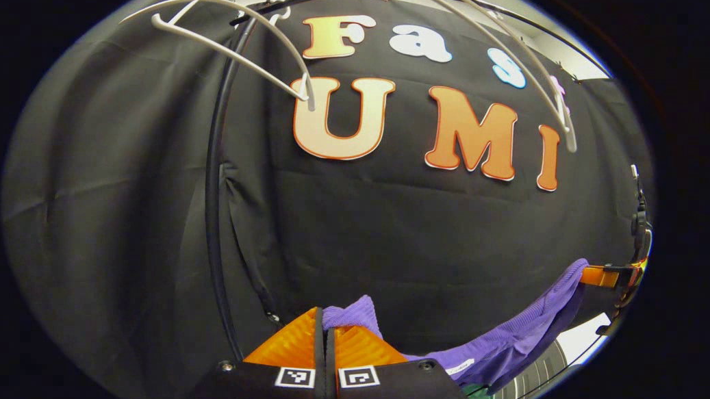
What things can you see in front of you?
Purple cloth, black backdrop, decorative letters, white hangers, orange gripper fingers
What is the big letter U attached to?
The black cloth backdrop
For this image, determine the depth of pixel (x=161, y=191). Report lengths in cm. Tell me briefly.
Pixel (x=161, y=191) sits 37.6 centimeters from the camera.
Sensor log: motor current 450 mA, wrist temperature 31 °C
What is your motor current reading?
My motor current reads 450 mA.
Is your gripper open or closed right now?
Closed, or nearly closed
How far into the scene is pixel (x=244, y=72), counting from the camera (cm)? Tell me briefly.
The camera sees pixel (x=244, y=72) at a depth of 60.5 centimeters.
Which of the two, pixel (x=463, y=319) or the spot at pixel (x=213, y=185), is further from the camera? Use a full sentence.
Out of pixel (x=463, y=319) and the spot at pixel (x=213, y=185), the one further from the camera is pixel (x=463, y=319).
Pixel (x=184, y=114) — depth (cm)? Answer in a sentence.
The distance between the camera and pixel (x=184, y=114) comes out to 42.9 centimeters.
